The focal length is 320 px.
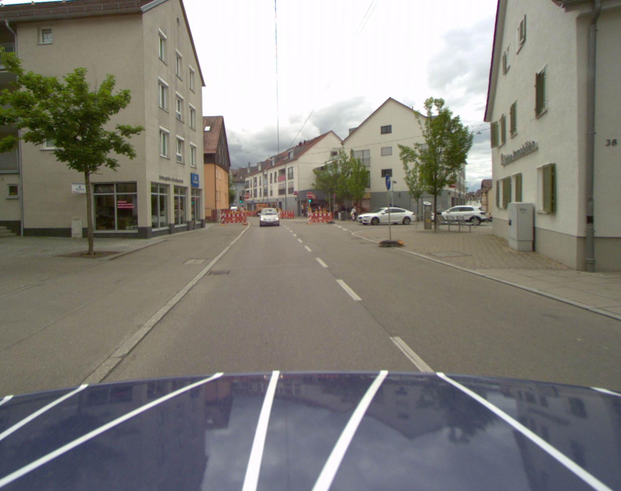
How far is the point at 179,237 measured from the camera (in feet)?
57.2

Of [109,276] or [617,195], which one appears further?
[109,276]

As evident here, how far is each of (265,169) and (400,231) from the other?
55114mm

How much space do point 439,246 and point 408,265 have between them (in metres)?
4.58

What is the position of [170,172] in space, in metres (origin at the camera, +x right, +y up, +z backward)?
(-8.22, 4.23, -17.54)

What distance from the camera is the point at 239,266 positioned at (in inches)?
365

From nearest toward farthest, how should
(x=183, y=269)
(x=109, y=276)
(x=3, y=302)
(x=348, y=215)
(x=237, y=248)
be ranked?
1. (x=3, y=302)
2. (x=109, y=276)
3. (x=183, y=269)
4. (x=237, y=248)
5. (x=348, y=215)

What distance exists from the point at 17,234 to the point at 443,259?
20.0 meters

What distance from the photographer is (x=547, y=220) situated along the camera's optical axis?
8.66 metres

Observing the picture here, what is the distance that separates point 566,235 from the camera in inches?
309

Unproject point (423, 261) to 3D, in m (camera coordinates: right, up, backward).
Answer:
(3.50, -0.45, -10.76)

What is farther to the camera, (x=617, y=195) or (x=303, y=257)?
(x=303, y=257)

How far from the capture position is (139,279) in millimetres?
7574

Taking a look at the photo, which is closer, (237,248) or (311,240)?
(237,248)

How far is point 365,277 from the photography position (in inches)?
334

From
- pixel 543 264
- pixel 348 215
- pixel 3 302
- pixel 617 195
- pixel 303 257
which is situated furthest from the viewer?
pixel 348 215

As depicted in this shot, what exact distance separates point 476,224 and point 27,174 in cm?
2985

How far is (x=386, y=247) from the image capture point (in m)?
14.2

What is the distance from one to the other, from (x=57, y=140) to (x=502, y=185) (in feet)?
54.2

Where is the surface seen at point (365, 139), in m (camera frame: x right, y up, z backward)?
(7.01, 14.12, -42.10)

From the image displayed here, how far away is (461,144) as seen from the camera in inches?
662

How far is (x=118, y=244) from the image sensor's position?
13875mm

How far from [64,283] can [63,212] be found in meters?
10.8
